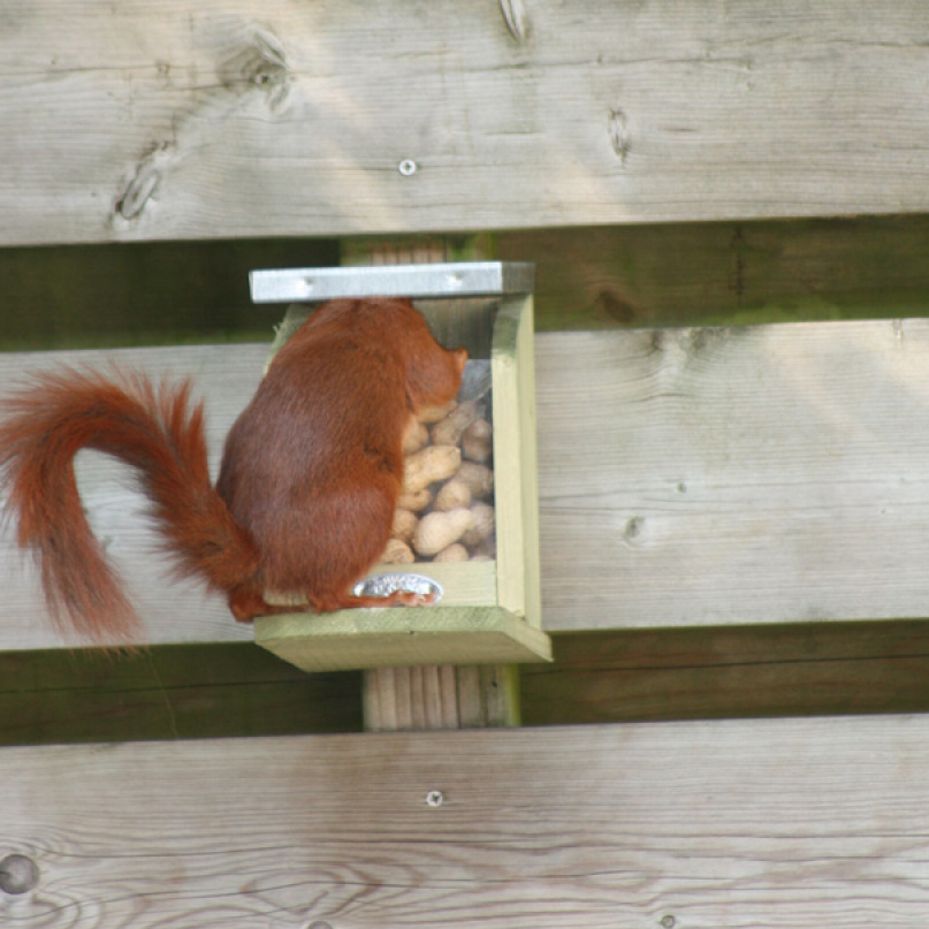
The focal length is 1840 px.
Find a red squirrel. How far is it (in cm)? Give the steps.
Location: (265, 476)
Opposite edges: (20, 527), (455, 396)
Apparent span = √((455 - 20)² + (527 - 396)²) = 454 px
Physical span ≈ 25.8 cm
Distance = focal length · physical span / apparent span = 1840 · 25.8 / 454 = 104.6 cm
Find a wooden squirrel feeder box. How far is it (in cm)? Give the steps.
Location: (455, 496)
Opposite edges: (434, 662), (451, 265)
Apparent span = √((451 - 434)² + (662 - 265)²) = 397 px
Physical span ≈ 23.3 cm
Distance = focal length · physical span / apparent span = 1840 · 23.3 / 397 = 108.0 cm
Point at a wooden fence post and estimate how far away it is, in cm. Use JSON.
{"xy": [419, 684], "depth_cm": 123.9}
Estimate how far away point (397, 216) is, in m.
1.26
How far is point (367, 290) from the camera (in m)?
1.11
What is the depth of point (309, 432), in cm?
103.6
